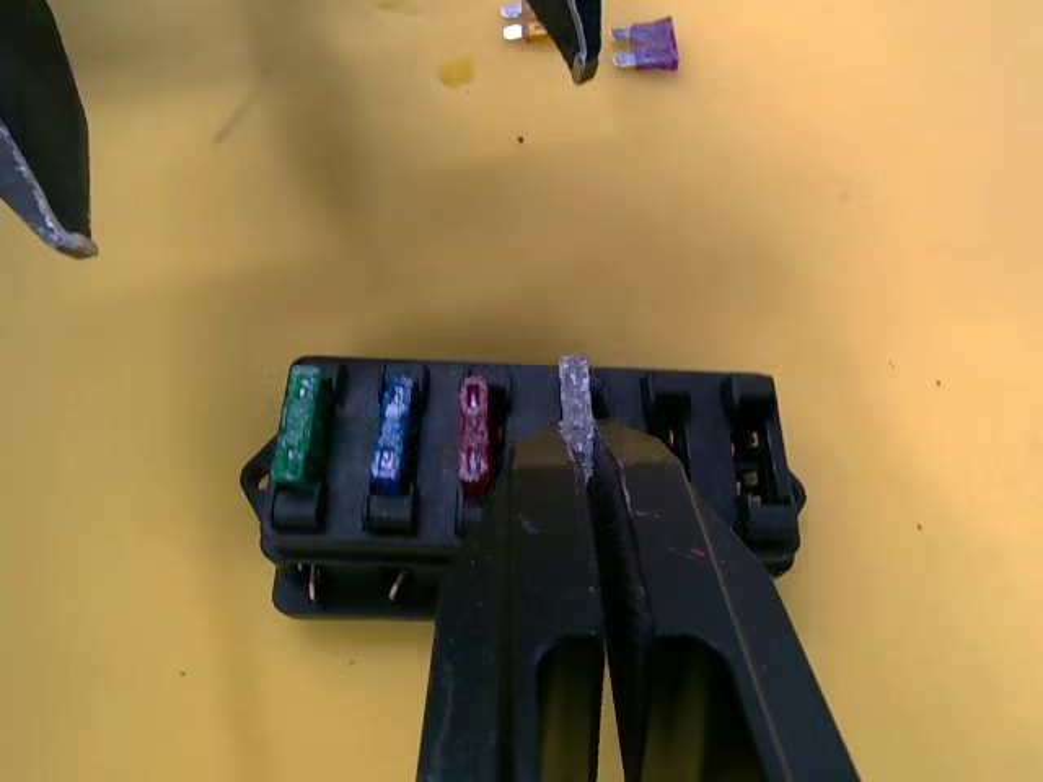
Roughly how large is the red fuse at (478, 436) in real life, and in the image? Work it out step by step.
Physical size ≈ 2.1 cm
Opposite edges: (477, 498), (480, 377)
Size in the image = √((480 − 477)² + (498 − 377)²) = 121 px
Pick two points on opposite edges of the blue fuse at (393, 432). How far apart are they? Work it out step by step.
Physical size ≈ 2.2 cm
Opposite edges: (387, 495), (400, 375)
Size in the image = √((400 − 387)² + (495 − 375)²) = 121 px
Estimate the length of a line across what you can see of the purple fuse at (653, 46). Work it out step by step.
Physical size ≈ 1.8 cm
Opposite edges: (615, 54), (676, 42)
Size in the image = √((676 − 615)² + (54 − 42)²) = 62 px
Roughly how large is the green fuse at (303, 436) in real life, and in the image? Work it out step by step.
Physical size ≈ 2.1 cm
Opposite edges: (295, 485), (316, 368)
Size in the image = √((316 − 295)² + (485 − 368)²) = 119 px
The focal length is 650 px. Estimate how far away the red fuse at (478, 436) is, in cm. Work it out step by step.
Distance = focal length × physical size ÷ size in the image = 650 × 2.1 ÷ 121 = 11.3 cm
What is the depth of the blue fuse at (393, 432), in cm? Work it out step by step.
Distance = focal length × physical size ÷ size in the image = 650 × 2.2 ÷ 121 = 11.8 cm
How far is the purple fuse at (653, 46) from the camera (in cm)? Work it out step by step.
Distance = focal length × physical size ÷ size in the image = 650 × 1.8 ÷ 62 = 18.9 cm
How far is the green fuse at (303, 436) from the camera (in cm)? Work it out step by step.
Distance = focal length × physical size ÷ size in the image = 650 × 2.1 ÷ 119 = 11.5 cm
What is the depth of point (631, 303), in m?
0.152
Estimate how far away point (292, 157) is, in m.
0.164
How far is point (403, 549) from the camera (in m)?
0.107
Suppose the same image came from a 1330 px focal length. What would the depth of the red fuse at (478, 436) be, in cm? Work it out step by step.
Distance = focal length × physical size ÷ size in the image = 1330 × 2.1 ÷ 121 = 23.1 cm
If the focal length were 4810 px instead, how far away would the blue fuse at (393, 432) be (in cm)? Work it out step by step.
Distance = focal length × physical size ÷ size in the image = 4810 × 2.2 ÷ 121 = 87.5 cm
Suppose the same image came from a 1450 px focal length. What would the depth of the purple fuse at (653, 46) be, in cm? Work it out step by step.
Distance = focal length × physical size ÷ size in the image = 1450 × 1.8 ÷ 62 = 42.1 cm
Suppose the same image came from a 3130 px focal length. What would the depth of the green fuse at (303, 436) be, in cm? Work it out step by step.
Distance = focal length × physical size ÷ size in the image = 3130 × 2.1 ÷ 119 = 55.2 cm
